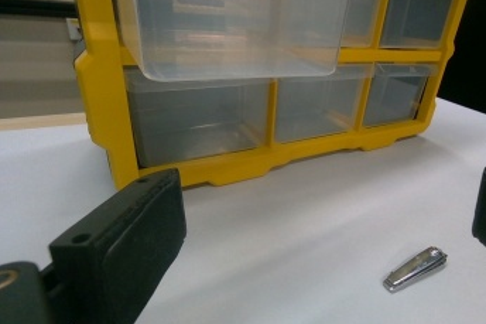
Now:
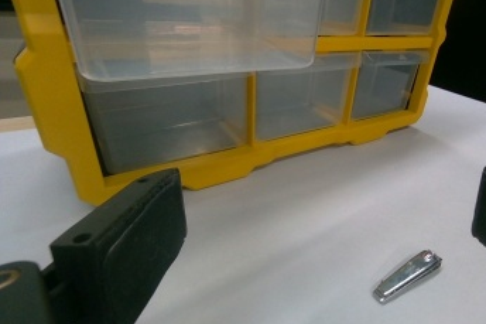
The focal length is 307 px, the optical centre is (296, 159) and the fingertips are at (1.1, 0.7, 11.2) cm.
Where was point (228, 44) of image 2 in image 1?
[253, 53]
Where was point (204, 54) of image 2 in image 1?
[233, 61]
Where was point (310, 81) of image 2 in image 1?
[324, 89]
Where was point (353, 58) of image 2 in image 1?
[367, 69]
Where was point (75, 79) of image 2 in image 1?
[123, 80]
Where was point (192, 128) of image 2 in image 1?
[214, 129]
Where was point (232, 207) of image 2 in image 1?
[251, 203]
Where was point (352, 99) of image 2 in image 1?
[364, 108]
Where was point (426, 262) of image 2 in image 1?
[432, 257]
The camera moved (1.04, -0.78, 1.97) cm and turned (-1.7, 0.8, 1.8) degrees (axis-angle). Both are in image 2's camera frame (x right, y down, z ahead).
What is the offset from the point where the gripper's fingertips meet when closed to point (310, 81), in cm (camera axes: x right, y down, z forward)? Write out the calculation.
Match in image 1: (324, 89)
Lens distortion: small
Corrected for the turn = (324, 89) rotated by (1.7, -0.8, -1.8) degrees = (318, 79)
Shift in x = 318 − 310 = 8 px, too small to triangulate
Estimated depth ≈ 29.8 cm
Right of the camera = (x − centre x) × depth / focal length = (310 − 296) × 29.8 / 307 = 1.4 cm
Down from the camera = (y − centre y) × depth / focal length = (81 − 159) × 29.8 / 307 = -7.6 cm
Offset = (right, down, depth) − fingertips = (1.4, -7.6, 29.8) − (1.1, 0.7, 11.2) = (0.3, -8.3, 18.6) cm
Would closing now pinch that exact spot? no
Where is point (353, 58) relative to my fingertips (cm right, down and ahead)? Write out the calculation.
Match in image 1: (367, 69)
Lens distortion: small
Corrected for the turn = (367, 69) rotated by (1.7, -0.8, -1.8) degrees = (360, 57)
Shift in x = 360 − 353 = 7 px, too small to triangulate
Estimated depth ≈ 30.7 cm
Right of the camera = (x − centre x) × depth / focal length = (353 − 296) × 30.7 / 307 = 5.7 cm
Down from the camera = (y − centre y) × depth / focal length = (58 − 159) × 30.7 / 307 = -10.1 cm
Offset = (right, down, depth) − fingertips = (5.7, -10.1, 30.7) − (1.1, 0.7, 11.2) = (4.6, -10.8, 19.5) cm
Would closing now pinch that exact spot? no
